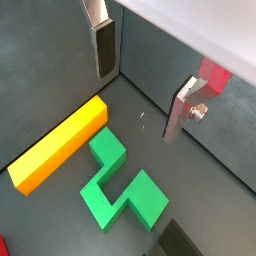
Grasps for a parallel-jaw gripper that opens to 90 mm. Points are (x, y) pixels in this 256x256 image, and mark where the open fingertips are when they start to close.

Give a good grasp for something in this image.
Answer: [[87, 221], [110, 194]]

